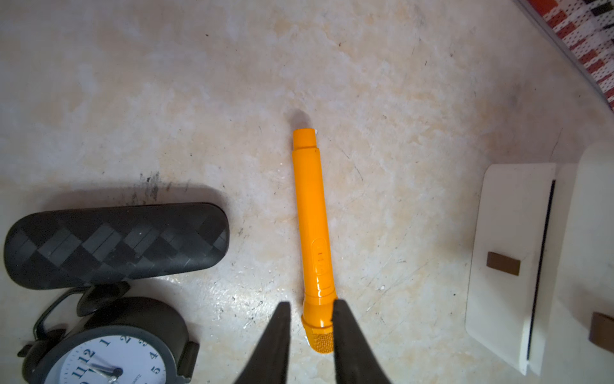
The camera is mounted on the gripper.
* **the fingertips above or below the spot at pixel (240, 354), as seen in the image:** above
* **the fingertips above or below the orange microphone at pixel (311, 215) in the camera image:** below
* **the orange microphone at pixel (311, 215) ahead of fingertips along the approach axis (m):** 0.133
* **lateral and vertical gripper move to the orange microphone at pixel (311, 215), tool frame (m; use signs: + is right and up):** (0.001, -0.040)
